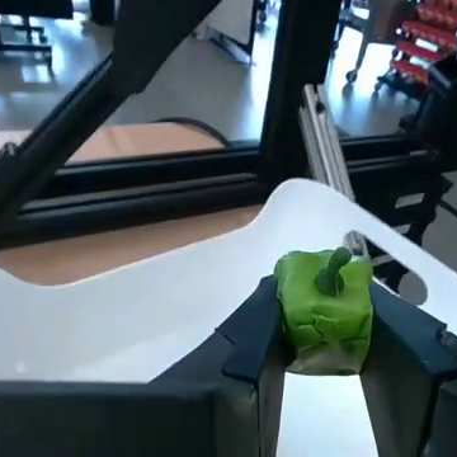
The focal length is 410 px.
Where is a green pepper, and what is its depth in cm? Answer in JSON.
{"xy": [324, 278], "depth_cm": 9.1}
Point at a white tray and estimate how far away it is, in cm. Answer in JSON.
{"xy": [104, 328], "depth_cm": 20.7}
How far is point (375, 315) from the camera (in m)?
0.084
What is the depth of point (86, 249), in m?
0.286
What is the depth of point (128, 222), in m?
0.310
